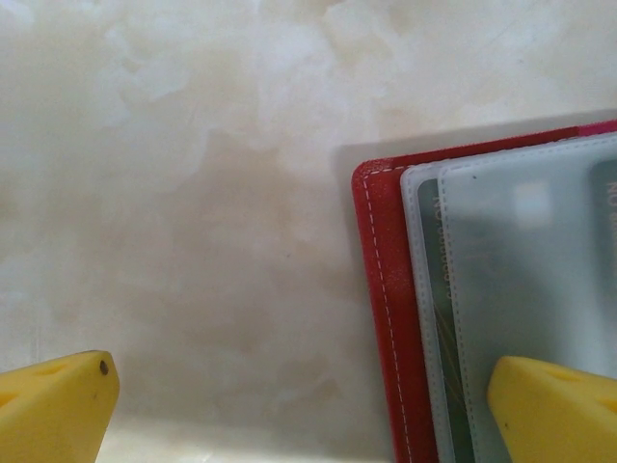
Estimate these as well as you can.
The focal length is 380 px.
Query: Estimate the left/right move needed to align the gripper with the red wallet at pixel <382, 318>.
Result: It comes to 2 centimetres right.
